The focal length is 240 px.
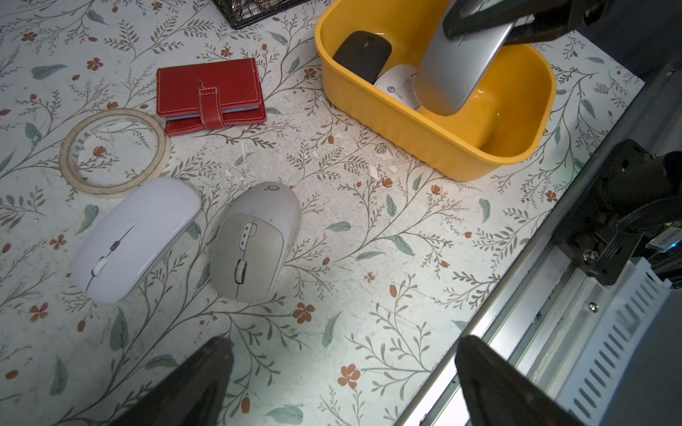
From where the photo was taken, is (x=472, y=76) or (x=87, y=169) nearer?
(x=472, y=76)

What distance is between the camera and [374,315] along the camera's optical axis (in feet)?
0.73

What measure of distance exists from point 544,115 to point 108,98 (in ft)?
1.48

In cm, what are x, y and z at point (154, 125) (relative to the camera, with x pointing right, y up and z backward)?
(-19.1, 8.3, -24.5)

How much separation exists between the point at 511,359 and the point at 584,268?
0.13 metres

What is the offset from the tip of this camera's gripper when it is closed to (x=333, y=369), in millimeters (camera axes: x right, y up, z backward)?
(-7, -76, -110)

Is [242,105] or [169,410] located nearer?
[169,410]

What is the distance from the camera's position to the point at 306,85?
295 mm

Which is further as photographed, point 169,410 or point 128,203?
point 128,203

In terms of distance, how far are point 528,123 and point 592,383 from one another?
24.2 centimetres

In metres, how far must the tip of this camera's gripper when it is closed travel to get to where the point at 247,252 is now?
0.13

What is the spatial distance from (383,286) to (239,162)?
19.2cm

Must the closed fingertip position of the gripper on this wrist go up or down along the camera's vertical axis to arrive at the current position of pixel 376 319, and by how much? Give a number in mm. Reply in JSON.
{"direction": "down", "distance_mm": 43}

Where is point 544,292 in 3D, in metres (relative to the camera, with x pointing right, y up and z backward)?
(0.211, -0.078, -0.248)

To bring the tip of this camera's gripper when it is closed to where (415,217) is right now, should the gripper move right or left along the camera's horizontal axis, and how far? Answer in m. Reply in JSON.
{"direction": "right", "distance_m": 0.080}

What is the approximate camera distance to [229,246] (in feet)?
0.64

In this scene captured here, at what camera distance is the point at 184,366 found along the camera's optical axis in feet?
0.25

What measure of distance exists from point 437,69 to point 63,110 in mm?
384

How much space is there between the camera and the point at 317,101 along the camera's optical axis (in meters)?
0.29

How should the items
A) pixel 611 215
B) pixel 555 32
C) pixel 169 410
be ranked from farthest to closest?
pixel 611 215, pixel 555 32, pixel 169 410

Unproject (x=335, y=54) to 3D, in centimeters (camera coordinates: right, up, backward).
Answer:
(-0.7, 17.7, -28.5)

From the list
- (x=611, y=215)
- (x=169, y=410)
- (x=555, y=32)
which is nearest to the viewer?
(x=169, y=410)

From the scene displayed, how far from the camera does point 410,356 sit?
8.49 inches

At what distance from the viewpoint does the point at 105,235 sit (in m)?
0.20

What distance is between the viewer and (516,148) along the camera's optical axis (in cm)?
23.6

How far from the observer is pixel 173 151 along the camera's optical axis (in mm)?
250

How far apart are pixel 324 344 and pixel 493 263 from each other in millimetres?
189
